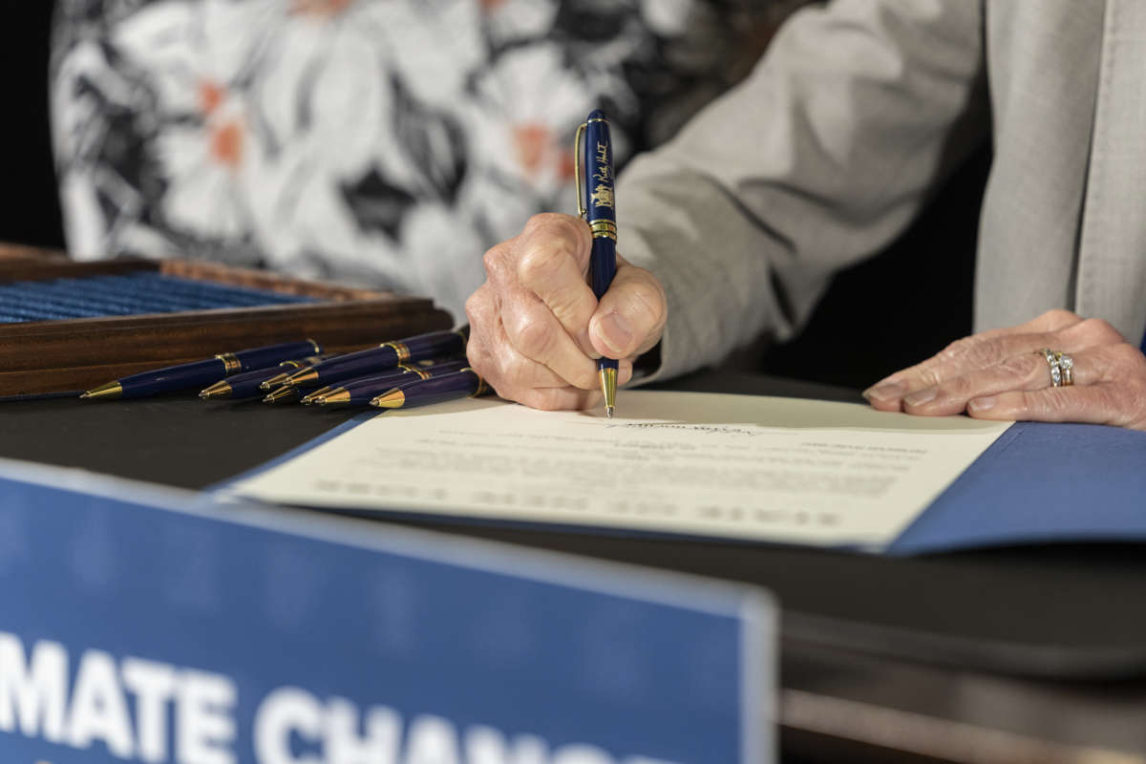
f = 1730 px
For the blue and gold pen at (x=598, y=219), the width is 0.014 m.
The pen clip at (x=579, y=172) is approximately 0.004 m in width.
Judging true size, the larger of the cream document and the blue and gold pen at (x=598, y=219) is the cream document.
